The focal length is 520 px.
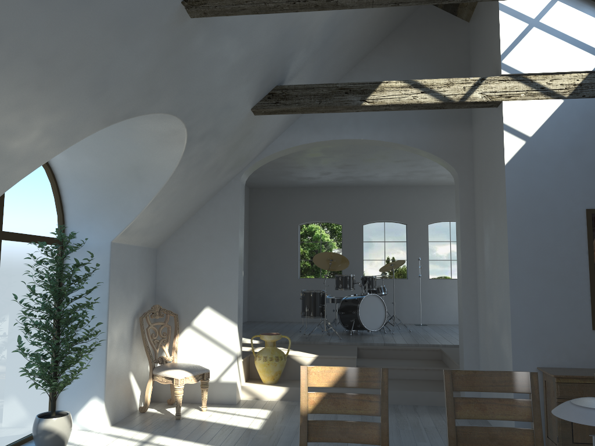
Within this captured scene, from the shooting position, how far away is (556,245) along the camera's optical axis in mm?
4527

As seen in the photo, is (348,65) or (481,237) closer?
(481,237)

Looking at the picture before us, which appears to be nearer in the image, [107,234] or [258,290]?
[107,234]

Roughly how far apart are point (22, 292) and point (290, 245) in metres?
7.11

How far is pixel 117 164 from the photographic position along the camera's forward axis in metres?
4.88

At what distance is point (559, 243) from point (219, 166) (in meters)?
3.43

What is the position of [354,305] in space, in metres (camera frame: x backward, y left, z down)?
(-8.69, -0.97, 1.39)

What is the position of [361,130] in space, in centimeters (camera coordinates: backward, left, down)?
(-613, -76, -110)

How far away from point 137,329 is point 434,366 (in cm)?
381

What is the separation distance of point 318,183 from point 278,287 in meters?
2.43

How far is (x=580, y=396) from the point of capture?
160 inches

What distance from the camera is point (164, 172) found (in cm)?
489

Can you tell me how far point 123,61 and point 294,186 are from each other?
8.26m

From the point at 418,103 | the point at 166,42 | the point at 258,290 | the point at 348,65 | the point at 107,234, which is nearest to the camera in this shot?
the point at 166,42

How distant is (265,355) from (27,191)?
3239mm

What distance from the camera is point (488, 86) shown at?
15.6 ft

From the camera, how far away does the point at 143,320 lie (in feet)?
19.3

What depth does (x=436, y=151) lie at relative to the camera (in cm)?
600

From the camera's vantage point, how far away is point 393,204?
11131mm

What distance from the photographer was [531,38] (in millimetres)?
4743

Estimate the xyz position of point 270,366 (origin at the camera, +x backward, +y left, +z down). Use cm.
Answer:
(-626, 33, 174)

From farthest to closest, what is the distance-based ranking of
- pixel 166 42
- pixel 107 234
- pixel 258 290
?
pixel 258 290 > pixel 107 234 > pixel 166 42

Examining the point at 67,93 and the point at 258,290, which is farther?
the point at 258,290
